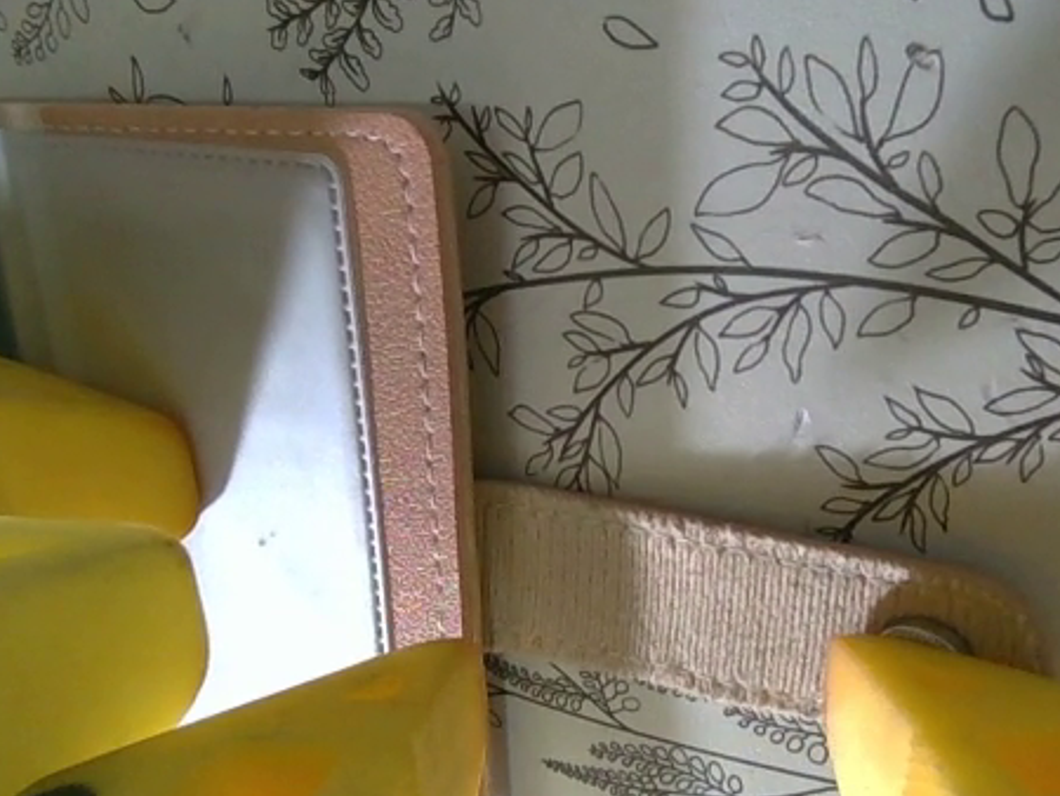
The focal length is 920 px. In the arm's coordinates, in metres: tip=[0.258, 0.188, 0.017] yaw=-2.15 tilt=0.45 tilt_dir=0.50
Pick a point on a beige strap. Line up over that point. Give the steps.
Beige strap: pixel (672, 592)
Spot straight below the gripper: (693, 641)
Error right in the image ≈ -0.002 m
Error up in the image ≈ 0.006 m
Image right, in the arm's axes = (cos(yaw), sin(yaw)) = (cos(-2.15), sin(-2.15)) = (-0.547, -0.837)
Image up, in the arm's axes = (-sin(yaw), cos(yaw)) = (0.837, -0.547)
Move = error right × image right + error up × image up = -0.002 × (-0.547, -0.837) + 0.006 × (0.837, -0.547) = (0.006, -0.002) m
Target = tip + move = (0.258, 0.188) + (0.006, -0.002) = (0.264, 0.186) m
Length of the move = √(0.006² + (-0.002)²) = 0.006 m
Lined up already (within 0.02 m)? 0.006 < 0.02, so yes
